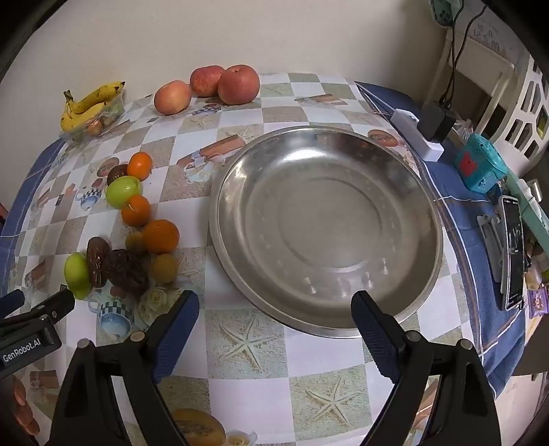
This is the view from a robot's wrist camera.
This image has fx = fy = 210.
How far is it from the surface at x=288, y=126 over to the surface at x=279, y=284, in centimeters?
21.7
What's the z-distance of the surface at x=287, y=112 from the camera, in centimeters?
29.0
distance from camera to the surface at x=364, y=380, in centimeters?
13.6
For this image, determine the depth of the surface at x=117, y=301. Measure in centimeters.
16.4
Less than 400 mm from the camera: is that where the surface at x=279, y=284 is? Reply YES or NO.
YES
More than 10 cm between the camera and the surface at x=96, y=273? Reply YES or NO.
YES
